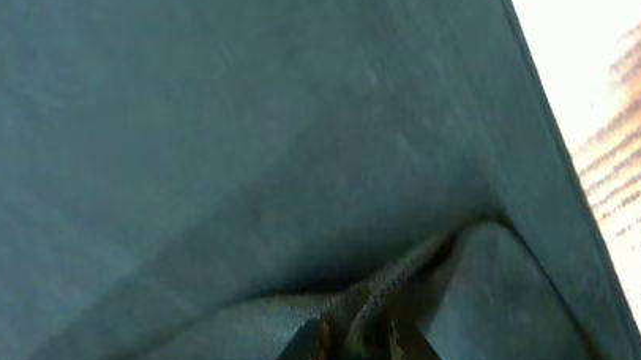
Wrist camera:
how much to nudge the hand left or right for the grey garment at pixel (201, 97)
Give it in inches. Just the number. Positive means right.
-2.1
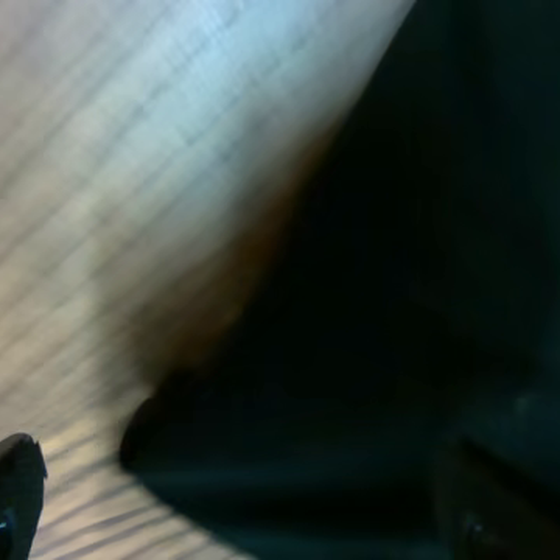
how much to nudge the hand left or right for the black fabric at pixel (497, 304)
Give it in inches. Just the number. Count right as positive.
+2.3
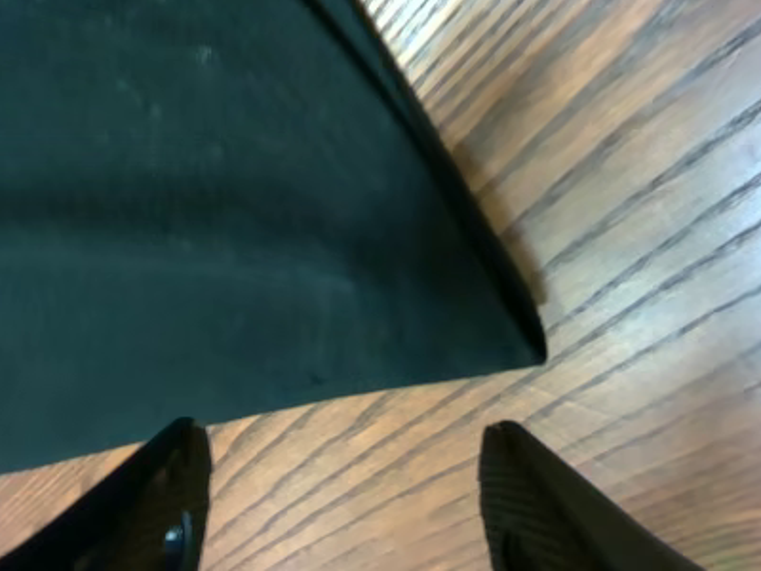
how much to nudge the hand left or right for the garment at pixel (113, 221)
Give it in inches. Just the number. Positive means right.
-2.5
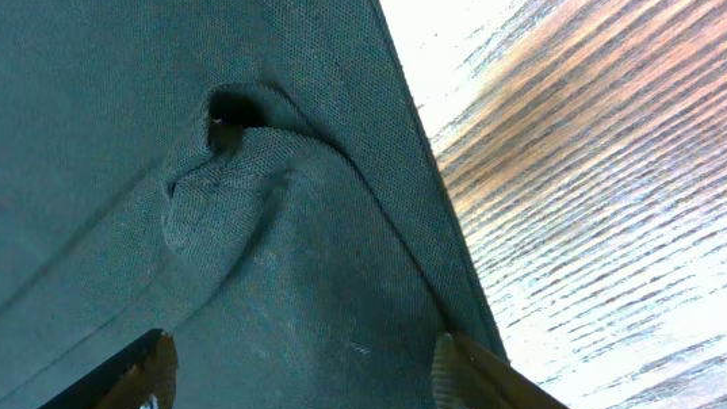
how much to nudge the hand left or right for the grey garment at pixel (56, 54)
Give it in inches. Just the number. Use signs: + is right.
-3.7
